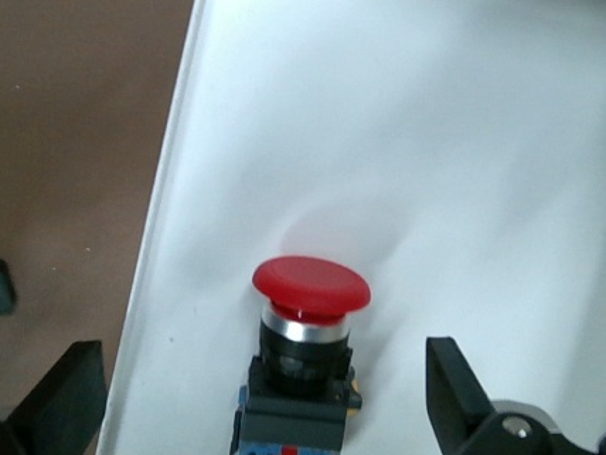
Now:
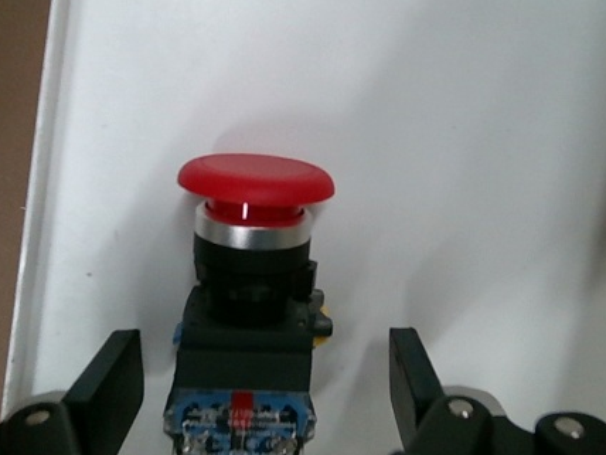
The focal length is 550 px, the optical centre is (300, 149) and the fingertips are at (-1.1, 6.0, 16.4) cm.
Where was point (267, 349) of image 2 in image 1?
[311, 416]
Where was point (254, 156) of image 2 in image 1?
[309, 261]
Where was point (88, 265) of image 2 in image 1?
[171, 332]
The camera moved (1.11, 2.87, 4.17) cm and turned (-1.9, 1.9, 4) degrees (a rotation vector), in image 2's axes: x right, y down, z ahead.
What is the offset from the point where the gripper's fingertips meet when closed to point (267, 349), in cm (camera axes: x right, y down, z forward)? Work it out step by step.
Match in image 1: (311, 416)
Lens distortion: small
Without the rotation = (311, 416) rotated by (1.9, -1.9, -4) degrees = (310, 393)
Disparity in y = 393 - 349 = 44 px
Pixels from centre = 393 - 149 = 244 px
Depth = (focal length * move down - pixels from centre * move ahead) / disparity = (550 * 2.87 - 244 * 4.17) / 44 = (1578.5 - 1017.48) / 44 = 561.02 / 44 = 12.8 cm
Right of the camera = (x - centre x) * depth / focal length = (267 - 300) * 12.8 / 550 = -0.8 cm
Down from the camera = (y - centre y) * depth / focal length = (349 - 149) * 12.8 / 550 = 4.7 cm
Offset = (right, down, depth) - fingertips = (-0.8, 4.7, 12.8) - (-1.1, 6.0, 16.4) = (0.3, -1.3, -3.6) cm
Is that point where the fingertips would close? maybe
